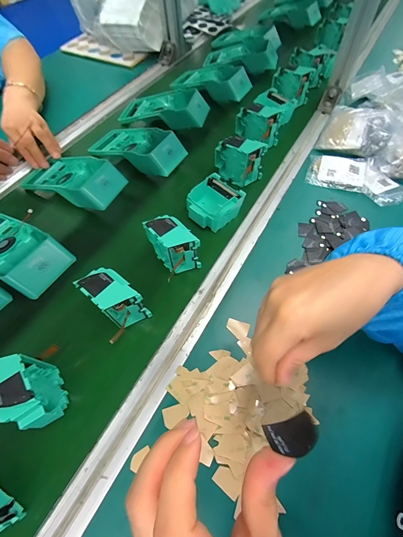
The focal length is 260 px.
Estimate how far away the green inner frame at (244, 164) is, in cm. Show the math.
Edge pixels: (214, 150), (266, 150)
Physical size ~ 9.2 cm
Size in pixels = 266 - 214 = 52 px
Depth = focal length * physical size / size in pixels = 260 * 9.2 / 52 = 46.0 cm
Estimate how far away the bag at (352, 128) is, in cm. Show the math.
Edge pixels: (320, 135), (390, 135)
Physical size ~ 14.4 cm
Size in pixels = 390 - 320 = 70 px
Depth = focal length * physical size / size in pixels = 260 * 14.4 / 70 = 53.5 cm
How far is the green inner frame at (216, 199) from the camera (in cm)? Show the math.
Edge pixels: (226, 183), (198, 225)
Physical size ~ 8.5 cm
Size in pixels = sqrt((226 - 198)**2 + (225 - 183)**2) = 50 px
Depth = focal length * physical size / size in pixels = 260 * 8.5 / 50 = 44.2 cm
